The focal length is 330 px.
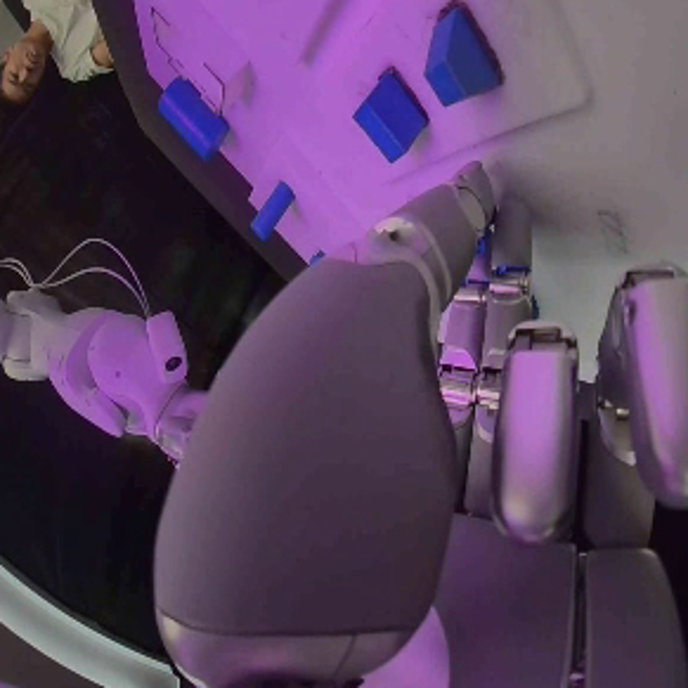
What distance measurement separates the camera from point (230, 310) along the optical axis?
1488 mm

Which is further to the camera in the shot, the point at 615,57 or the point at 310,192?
the point at 310,192

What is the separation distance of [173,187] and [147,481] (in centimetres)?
108.9

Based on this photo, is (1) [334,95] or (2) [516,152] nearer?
(2) [516,152]

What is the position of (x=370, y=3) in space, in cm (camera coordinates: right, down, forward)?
(0.5, -9.5, 8.7)

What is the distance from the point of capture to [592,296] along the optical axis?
118 millimetres

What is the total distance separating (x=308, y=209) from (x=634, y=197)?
21.8 centimetres

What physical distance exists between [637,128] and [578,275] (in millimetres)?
68

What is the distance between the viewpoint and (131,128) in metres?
0.99

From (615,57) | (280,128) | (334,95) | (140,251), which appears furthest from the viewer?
(140,251)

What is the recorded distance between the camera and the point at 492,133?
0.09 m

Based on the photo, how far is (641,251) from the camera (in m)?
0.08

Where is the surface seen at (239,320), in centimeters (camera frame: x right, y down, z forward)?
(-49.0, -8.5, 148.2)

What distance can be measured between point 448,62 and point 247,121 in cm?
20.7

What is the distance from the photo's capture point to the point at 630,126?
0.191 feet

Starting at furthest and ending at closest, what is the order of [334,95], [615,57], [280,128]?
[280,128] → [334,95] → [615,57]

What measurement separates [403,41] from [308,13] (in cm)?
4.5

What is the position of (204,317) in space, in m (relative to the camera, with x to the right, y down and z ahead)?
(-0.668, -0.092, 1.474)

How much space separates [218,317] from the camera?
149.3 cm

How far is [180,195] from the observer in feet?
3.90

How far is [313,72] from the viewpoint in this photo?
13.7 centimetres
